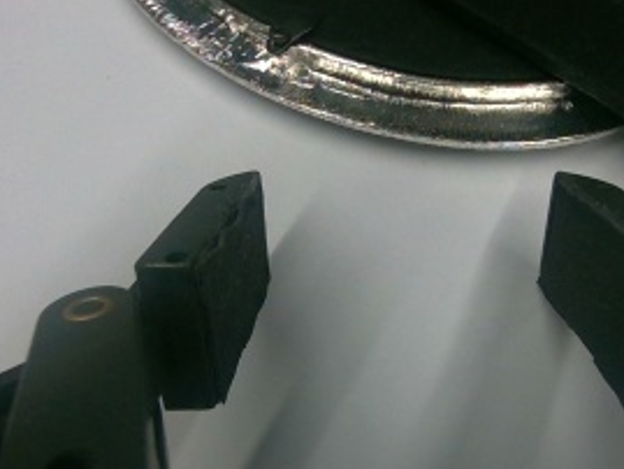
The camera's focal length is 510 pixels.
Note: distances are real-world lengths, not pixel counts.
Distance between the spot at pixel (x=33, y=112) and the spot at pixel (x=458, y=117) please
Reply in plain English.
Between the spot at pixel (x=33, y=112) and the spot at pixel (x=458, y=117), the distance is 0.102 m.
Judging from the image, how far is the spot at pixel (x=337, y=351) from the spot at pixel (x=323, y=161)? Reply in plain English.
The Euclidean distance from the spot at pixel (x=337, y=351) to the spot at pixel (x=323, y=161) measures 0.045 m.
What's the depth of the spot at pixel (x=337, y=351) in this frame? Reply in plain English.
By my estimate, the spot at pixel (x=337, y=351) is 0.100 m from the camera.
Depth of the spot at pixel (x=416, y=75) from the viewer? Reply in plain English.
The distance between the lens and the spot at pixel (x=416, y=75) is 0.114 m.
